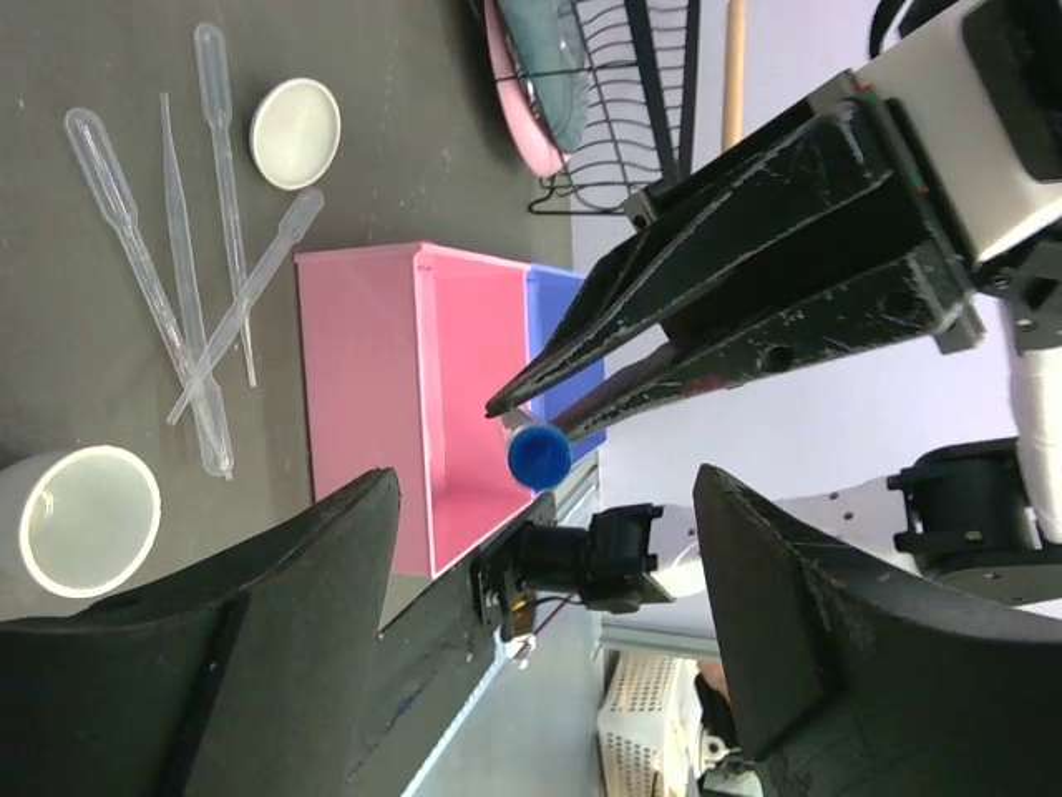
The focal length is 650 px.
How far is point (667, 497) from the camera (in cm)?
89.9
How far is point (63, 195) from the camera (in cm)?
22.1
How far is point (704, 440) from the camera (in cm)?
86.6
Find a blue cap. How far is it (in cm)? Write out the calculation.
Pixel: (540, 449)
Edges: (540, 425), (540, 490)
Size in pixels = 490 − 425 = 65 px
Actual size ≈ 1.4 cm
Depth = focal length × actual size ÷ size in pixels = 650 × 1.4 ÷ 65 = 14.0 cm
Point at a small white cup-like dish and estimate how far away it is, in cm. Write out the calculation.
Pixel: (296, 125)
Edges: (296, 78), (296, 190)
Size in pixels = 190 − 78 = 112 px
Actual size ≈ 5.2 cm
Depth = focal length × actual size ÷ size in pixels = 650 × 5.2 ÷ 112 = 30.2 cm
